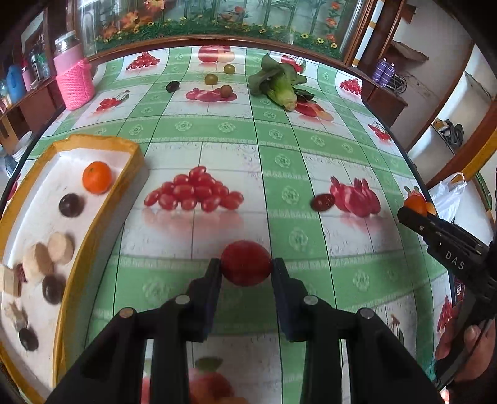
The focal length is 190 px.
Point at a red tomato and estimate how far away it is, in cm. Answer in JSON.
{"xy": [246, 262], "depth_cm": 10.2}
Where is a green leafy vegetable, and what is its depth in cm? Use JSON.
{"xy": [279, 83], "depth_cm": 26.3}
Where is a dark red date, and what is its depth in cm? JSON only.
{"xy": [322, 202], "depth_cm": 18.3}
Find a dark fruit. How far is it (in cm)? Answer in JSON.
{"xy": [172, 86], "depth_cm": 26.4}
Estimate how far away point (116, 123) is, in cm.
21.6
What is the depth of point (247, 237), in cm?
16.6
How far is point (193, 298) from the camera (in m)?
0.075
